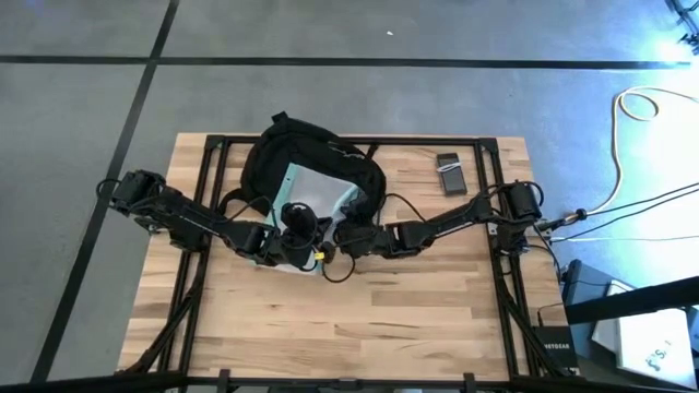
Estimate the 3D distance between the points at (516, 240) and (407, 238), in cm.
30.5
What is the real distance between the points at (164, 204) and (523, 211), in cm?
69.7
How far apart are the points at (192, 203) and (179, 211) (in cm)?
2.9
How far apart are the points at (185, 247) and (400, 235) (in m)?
0.56
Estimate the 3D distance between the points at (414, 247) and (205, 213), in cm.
45.4
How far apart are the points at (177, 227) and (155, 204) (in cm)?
20.8
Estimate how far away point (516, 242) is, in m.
0.90
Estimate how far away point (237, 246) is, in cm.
73.3
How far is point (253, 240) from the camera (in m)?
0.75
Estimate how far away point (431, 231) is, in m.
0.77
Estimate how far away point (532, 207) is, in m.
0.68
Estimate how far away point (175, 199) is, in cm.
67.9
